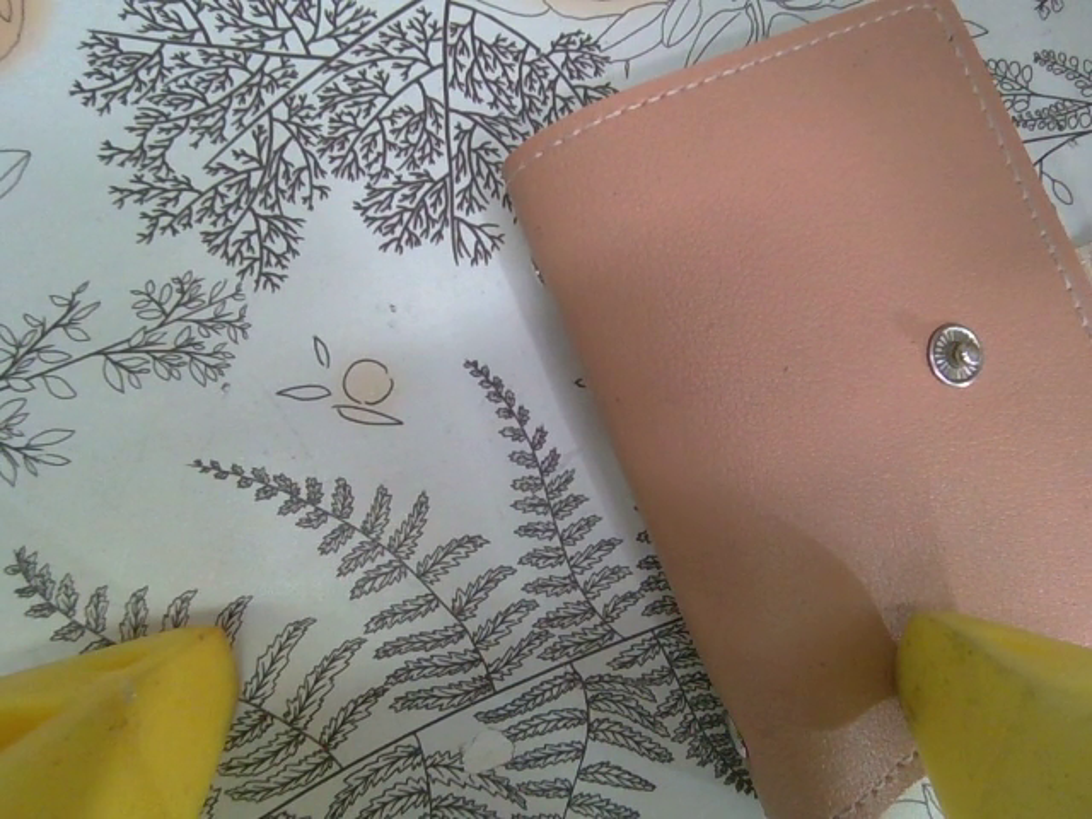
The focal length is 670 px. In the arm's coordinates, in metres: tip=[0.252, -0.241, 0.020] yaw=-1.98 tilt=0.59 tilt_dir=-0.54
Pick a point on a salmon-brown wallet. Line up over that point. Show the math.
Salmon-brown wallet: pixel (806, 256)
Going straight down, the gripper lands at: (560, 643)
Error right in the image ≈ 0.034 m
Error up in the image ≈ 0.055 m
Image right, in the arm's axes = (cos(yaw), sin(yaw)) = (cos(-1.98), sin(-1.98)) = (-0.398, -0.917)
Image up, in the arm's axes = (-sin(yaw), cos(yaw)) = (0.917, -0.398)
Move = error right × image right + error up × image up = 0.034 × (-0.398, -0.917) + 0.055 × (0.917, -0.398) = (0.037, -0.053) m
Goal = tip + move = (0.252, -0.241) + (0.037, -0.053) = (0.289, -0.294) m
Distance to move = √(0.037² + (-0.053)²) = 0.065 m
Already lined up (within 0.02 m)? 0.065 ≥ 0.02, so no
